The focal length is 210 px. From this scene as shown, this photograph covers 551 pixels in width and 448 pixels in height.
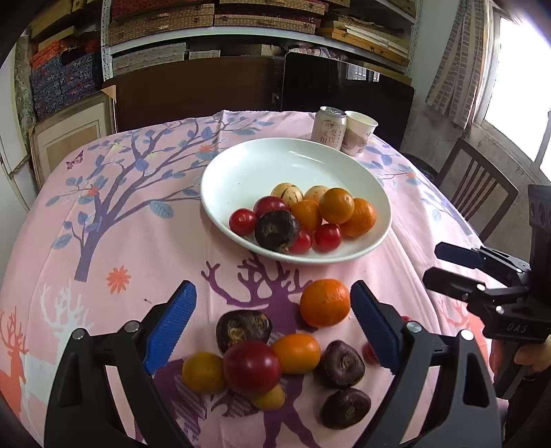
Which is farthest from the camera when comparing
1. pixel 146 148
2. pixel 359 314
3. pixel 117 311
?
pixel 146 148

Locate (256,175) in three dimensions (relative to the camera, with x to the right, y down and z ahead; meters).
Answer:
(-0.025, -0.078, 0.314)

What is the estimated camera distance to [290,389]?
138mm

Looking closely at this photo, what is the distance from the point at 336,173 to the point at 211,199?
21.1 cm

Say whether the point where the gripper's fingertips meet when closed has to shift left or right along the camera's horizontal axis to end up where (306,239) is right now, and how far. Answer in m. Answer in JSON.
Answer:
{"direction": "right", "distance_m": 0.034}

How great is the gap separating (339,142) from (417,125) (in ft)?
4.525

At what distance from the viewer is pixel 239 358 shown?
0.110 m

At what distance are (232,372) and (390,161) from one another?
480mm

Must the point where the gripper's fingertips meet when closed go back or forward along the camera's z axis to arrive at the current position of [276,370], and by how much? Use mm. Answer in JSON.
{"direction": "back", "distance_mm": 19}

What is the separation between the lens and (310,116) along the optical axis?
54.7cm

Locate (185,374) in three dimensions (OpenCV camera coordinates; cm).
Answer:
(-6.2, 10.6, 11.5)

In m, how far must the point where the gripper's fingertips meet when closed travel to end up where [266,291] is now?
0.073

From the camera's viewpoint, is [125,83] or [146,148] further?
[125,83]

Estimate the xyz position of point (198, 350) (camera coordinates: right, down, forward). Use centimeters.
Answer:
(-6.3, 10.6, 15.1)

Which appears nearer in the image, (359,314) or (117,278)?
(359,314)

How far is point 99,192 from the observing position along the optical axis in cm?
26.3

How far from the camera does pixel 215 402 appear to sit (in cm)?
12.3

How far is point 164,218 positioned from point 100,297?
128 mm

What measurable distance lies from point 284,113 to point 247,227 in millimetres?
455

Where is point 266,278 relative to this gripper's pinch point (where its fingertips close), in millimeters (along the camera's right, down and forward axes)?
(-6, 17, 77)

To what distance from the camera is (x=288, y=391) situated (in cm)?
13.6

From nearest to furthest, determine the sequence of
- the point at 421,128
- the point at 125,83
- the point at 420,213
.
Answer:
the point at 420,213 → the point at 125,83 → the point at 421,128

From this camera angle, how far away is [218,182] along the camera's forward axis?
0.271 metres

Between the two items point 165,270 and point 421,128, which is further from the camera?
point 421,128

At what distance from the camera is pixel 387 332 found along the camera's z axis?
0.070m

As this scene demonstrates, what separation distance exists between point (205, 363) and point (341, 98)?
1.254 meters

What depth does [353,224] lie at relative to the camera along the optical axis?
223 millimetres
